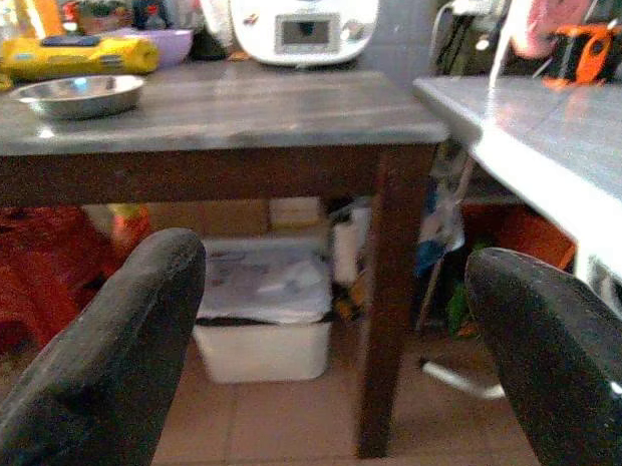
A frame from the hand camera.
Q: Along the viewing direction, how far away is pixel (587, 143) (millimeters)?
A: 390 mm
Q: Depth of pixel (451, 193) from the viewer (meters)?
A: 0.876 m
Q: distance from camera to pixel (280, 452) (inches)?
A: 33.2 in
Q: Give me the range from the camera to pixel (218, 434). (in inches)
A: 34.7 in
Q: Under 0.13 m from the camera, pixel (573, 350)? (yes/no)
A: yes
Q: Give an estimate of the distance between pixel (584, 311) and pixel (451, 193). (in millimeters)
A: 854 mm
